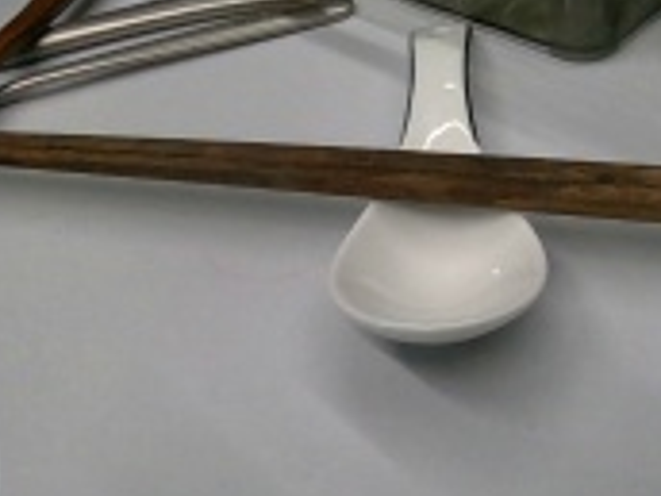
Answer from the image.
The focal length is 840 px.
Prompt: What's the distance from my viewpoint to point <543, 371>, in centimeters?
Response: 16.2 cm, roughly.

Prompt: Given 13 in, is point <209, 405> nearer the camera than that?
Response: Yes.

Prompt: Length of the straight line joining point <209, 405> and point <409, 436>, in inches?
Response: Approximately 1.7 in.

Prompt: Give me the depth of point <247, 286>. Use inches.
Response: Maybe 7.6 in.

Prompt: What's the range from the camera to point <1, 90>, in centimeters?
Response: 26.8 cm from the camera.

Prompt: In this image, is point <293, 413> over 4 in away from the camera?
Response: Yes.

